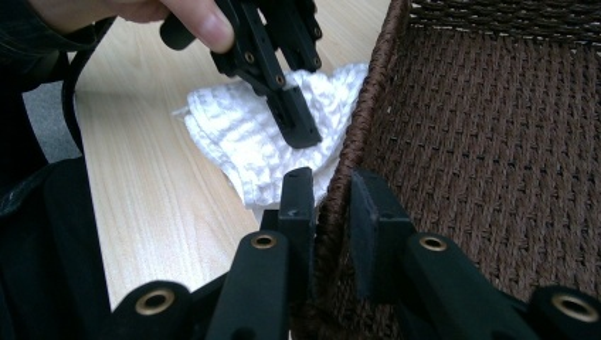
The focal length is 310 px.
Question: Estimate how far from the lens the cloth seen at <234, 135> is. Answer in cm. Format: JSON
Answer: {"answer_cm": 20.6}

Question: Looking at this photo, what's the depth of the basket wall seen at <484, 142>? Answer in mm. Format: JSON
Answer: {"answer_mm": 221}

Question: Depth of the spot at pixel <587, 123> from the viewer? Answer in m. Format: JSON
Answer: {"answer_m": 0.232}

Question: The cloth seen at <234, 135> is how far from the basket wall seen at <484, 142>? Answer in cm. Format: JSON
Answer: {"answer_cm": 17.7}

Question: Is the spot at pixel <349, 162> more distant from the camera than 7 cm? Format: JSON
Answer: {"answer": true}

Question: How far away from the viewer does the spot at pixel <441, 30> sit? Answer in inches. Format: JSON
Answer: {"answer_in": 11.3}

